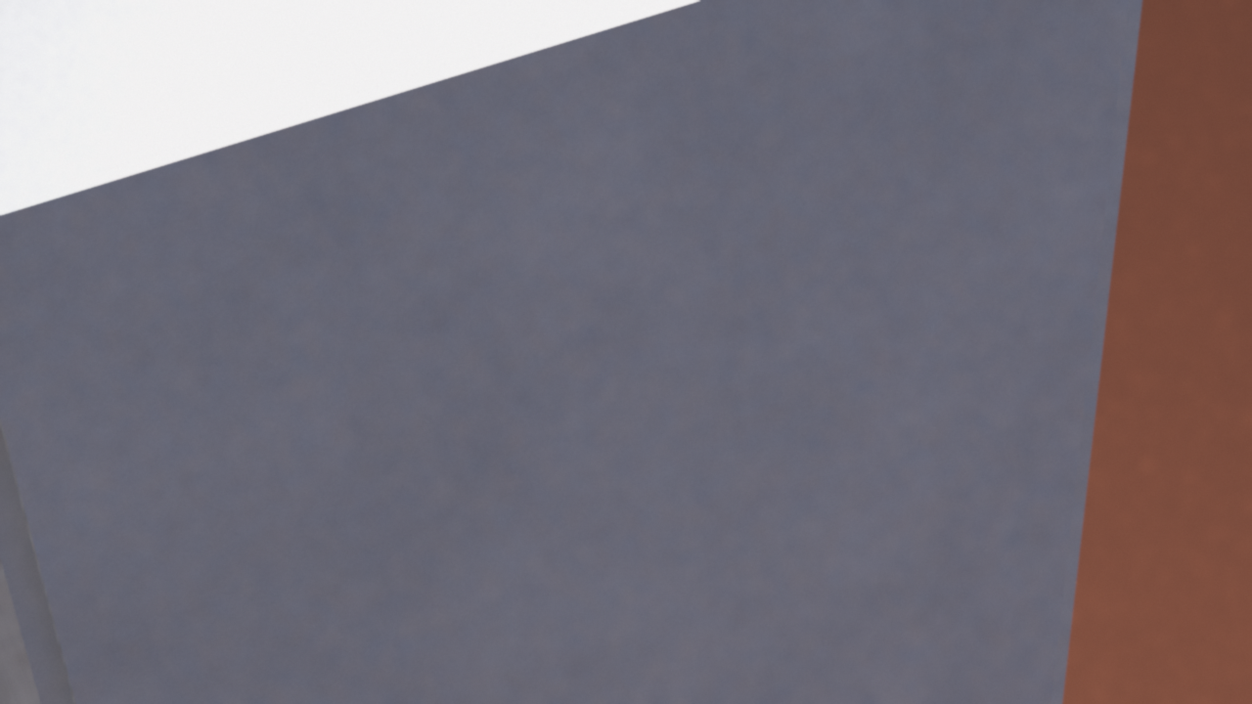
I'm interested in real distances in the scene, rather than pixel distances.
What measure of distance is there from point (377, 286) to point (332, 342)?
0.050 feet

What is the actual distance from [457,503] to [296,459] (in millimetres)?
44

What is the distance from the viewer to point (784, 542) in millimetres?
617

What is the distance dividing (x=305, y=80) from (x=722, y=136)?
91 mm

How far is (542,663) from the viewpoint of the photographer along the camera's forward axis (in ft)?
1.977

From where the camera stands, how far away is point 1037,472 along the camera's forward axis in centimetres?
64.7

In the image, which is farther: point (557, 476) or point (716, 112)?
point (557, 476)

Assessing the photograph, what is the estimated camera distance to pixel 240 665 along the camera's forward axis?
557 mm

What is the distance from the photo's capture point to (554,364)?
21.51 inches

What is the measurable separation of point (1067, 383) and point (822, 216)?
10.6 cm

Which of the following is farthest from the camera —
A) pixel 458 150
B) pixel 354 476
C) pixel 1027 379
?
pixel 1027 379

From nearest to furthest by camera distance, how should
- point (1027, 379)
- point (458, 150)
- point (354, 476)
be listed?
point (458, 150) → point (354, 476) → point (1027, 379)

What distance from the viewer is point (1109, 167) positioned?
591 mm

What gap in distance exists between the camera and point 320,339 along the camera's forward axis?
0.513 metres

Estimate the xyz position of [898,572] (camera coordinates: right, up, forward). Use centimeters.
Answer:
(6.9, -5.6, 64.5)

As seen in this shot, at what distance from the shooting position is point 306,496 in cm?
53.6

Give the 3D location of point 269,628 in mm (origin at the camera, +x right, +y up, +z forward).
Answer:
(-77, -60, 554)

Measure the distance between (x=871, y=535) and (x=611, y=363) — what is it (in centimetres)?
10.9

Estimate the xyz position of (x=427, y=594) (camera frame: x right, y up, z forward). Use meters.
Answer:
(-0.044, -0.054, 0.571)

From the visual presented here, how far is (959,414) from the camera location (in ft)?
2.031

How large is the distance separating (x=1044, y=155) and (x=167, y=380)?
0.206 m

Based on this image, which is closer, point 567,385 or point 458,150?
point 458,150

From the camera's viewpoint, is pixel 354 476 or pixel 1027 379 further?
pixel 1027 379
